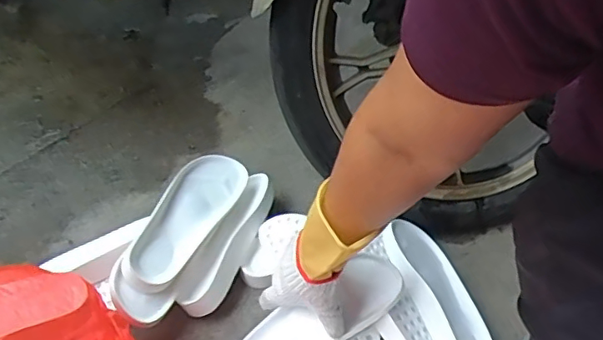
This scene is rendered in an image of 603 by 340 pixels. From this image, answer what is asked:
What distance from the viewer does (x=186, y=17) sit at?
52.33 inches

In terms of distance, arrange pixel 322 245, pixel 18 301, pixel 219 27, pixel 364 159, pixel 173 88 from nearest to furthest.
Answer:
pixel 364 159 → pixel 322 245 → pixel 18 301 → pixel 173 88 → pixel 219 27

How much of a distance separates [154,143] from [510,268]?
2.218 feet

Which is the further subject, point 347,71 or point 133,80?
point 133,80

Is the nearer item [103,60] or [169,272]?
[169,272]

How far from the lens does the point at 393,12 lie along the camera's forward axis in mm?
803

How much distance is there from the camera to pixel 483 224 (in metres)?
0.86

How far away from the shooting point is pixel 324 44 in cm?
75.0

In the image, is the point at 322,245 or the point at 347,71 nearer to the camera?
the point at 322,245

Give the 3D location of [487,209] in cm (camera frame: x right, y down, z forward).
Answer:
(29.9, 6.3, 84.7)

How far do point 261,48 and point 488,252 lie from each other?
2.282 feet

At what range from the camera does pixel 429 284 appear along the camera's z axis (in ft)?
2.49

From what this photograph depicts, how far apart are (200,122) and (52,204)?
30.2 cm

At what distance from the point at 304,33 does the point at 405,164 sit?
375 mm

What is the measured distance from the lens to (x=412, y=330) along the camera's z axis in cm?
71.1

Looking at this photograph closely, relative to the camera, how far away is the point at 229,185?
855 mm

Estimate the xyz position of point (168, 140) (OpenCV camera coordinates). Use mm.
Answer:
(-255, -56, 1041)

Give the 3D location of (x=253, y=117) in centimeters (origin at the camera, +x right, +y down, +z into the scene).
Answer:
(-9.6, -10.7, 109.8)

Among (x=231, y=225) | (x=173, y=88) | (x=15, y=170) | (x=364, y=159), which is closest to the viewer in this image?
(x=364, y=159)

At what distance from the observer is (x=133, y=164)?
3.295 ft

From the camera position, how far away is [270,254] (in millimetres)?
797

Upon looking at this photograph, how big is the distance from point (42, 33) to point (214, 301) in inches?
34.88

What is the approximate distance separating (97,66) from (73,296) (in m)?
0.70
